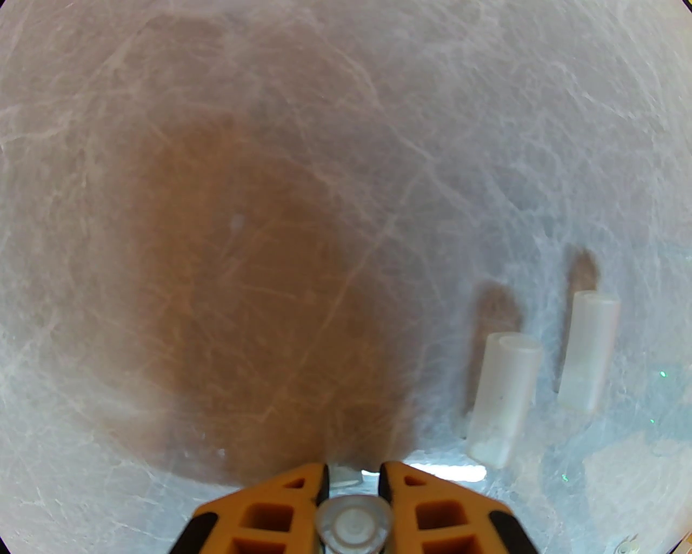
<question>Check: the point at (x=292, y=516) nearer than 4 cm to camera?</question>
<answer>No.</answer>
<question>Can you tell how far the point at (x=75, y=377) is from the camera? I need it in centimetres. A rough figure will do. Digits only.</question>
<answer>8</answer>
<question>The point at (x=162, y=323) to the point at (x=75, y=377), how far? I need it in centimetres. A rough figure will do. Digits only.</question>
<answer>4</answer>
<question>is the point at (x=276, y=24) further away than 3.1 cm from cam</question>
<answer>Yes.</answer>
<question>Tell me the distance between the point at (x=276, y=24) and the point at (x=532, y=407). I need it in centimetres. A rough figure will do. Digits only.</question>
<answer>13</answer>
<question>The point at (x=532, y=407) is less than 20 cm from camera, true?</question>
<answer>Yes.</answer>
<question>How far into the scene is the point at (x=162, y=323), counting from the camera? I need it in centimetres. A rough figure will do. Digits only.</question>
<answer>8</answer>
